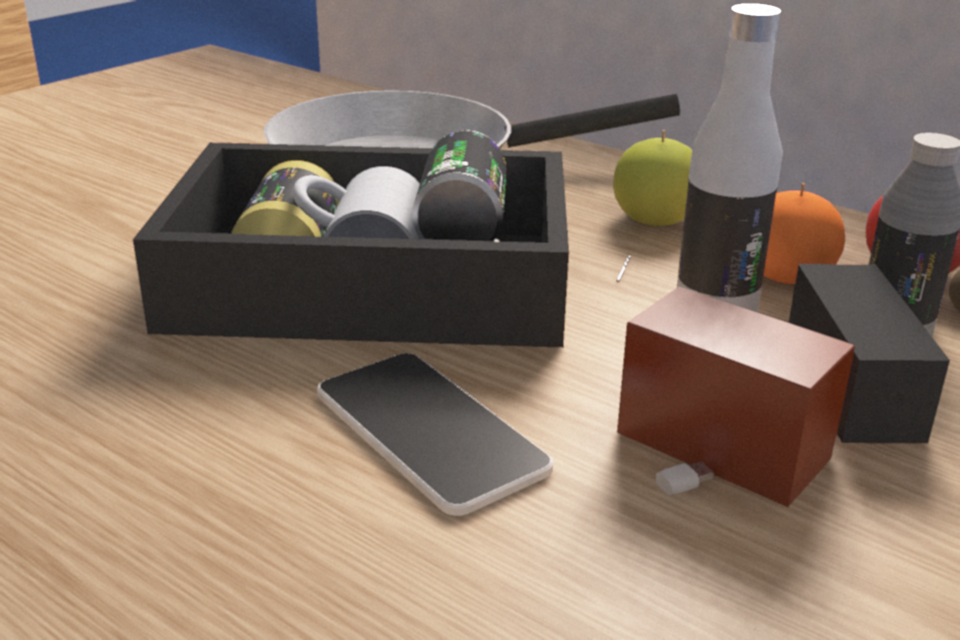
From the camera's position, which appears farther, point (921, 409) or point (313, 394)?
point (313, 394)

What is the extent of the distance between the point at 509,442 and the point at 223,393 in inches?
7.77

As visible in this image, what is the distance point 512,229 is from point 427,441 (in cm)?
32.1

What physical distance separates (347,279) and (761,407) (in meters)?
0.300

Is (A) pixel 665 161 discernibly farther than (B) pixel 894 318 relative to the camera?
Yes

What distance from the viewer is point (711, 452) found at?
2.044ft

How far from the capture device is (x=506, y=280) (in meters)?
0.735

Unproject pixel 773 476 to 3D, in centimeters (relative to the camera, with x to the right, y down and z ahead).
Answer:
(16.6, 8.8, 60.1)

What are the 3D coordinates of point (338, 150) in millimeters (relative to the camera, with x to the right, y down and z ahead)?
(-119, -142, 893)

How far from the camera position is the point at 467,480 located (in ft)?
1.997

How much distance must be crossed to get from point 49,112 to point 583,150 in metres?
0.607

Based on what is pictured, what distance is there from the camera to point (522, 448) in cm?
63.7

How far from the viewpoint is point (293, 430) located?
664 millimetres

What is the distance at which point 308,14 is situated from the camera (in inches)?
207.85

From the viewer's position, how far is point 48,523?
584 mm

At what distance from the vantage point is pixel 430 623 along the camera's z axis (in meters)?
0.522

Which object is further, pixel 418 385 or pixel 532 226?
pixel 532 226
